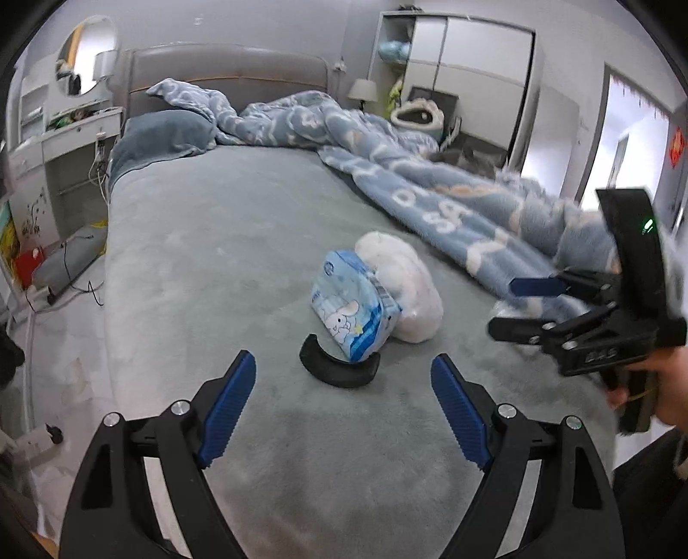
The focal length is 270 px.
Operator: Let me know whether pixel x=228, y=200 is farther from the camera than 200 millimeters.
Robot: yes
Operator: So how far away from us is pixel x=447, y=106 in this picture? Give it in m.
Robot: Somewhere near 1.622 meters.
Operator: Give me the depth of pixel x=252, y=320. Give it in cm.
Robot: 20.7 centimeters or so.
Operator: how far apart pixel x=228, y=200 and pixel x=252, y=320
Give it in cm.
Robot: Roughly 27.8 centimeters in a straight line.
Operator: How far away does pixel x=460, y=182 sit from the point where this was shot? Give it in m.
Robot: The camera is 0.385 meters from pixel x=460, y=182.
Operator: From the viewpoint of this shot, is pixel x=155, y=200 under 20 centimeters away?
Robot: no
